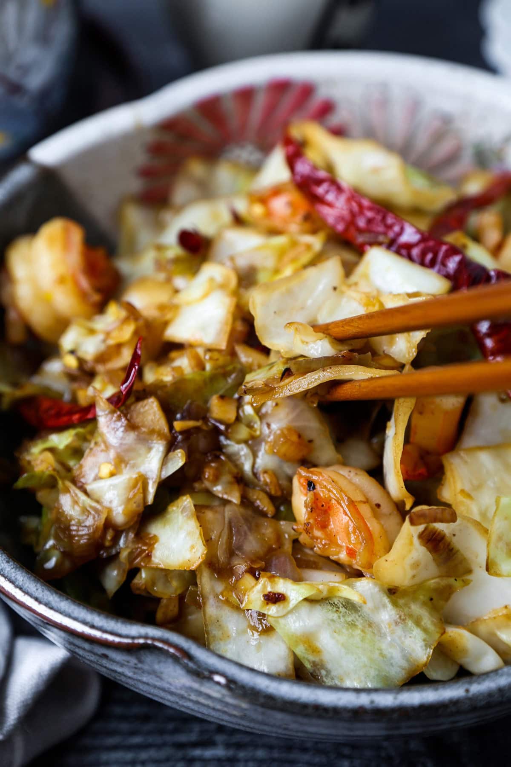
> Give me the depth of the cooked shrimp at [57, 277]. Use millimetres. Just the number.
340
> Please tell me the depth of the chopped cabbage leaf at [368, 632] as seen from the camera. Use millimetres. Just the number.
268
> What is the distance between the camera and the dried red chili pepper at [71, 410] (millimetres)? Just the number.
313
